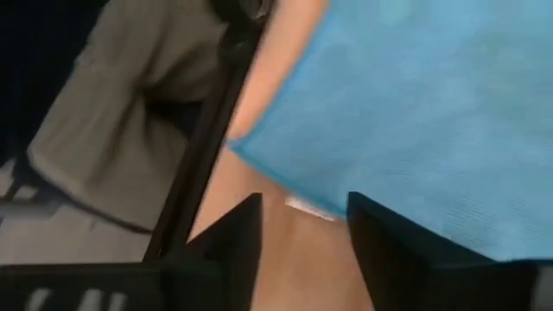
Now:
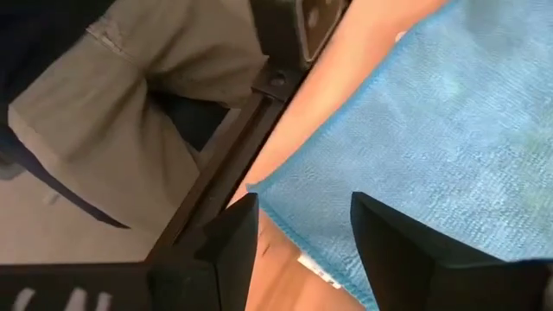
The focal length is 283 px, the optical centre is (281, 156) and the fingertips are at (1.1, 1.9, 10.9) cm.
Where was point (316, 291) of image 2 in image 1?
[309, 228]
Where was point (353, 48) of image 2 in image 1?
out of view
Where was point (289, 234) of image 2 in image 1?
[277, 180]
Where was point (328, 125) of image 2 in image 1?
[292, 77]
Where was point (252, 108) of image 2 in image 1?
[223, 79]
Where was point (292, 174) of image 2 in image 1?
[268, 128]
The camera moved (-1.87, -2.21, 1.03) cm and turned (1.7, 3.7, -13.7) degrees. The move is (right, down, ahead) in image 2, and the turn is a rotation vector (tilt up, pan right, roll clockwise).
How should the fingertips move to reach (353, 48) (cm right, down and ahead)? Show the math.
Same point in image 1: out of view, so can't triangulate
Depth ~ 16.1 cm
Right of the camera = (x - centre x) * depth / focal length = (353 - 281) * 16.1 / 283 = 4.1 cm
Down from the camera = (y - centre y) * depth / focal length = (48 - 156) * 16.1 / 283 = -6.1 cm
Offset = (right, down, depth) - fingertips = (4.1, -6.1, 16.1) - (1.1, 1.9, 10.9) = (3.0, -8.0, 5.2) cm
Between the fingers? no
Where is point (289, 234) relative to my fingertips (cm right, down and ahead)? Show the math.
Same point in image 1: (277, 180)
Lens distortion: small
Without the rotation = (277, 180) rotated by (-1.7, -3.7, 13.7) degrees = (252, 185)
Shift in y = 185 - 234 = -49 px
Pixels from centre = 185 - 156 = 29 px
Depth = (focal length * move down - pixels from centre * move ahead) / shift = (283 * (-2.21) - 29 * 1.03) / (-49) = (-625.43 - 29.87) / (-49) = -655.3 / (-49) = 13.4 cm
Right of the camera = (x - centre x) * depth / focal length = (289 - 281) * 13.4 / 283 = 0.4 cm
Down from the camera = (y - centre y) * depth / focal length = (234 - 156) * 13.4 / 283 = 3.7 cm
Offset = (right, down, depth) - fingertips = (0.4, 3.7, 13.4) - (1.1, 1.9, 10.9) = (-0.7, 1.8, 2.5) cm
Between the fingers? no
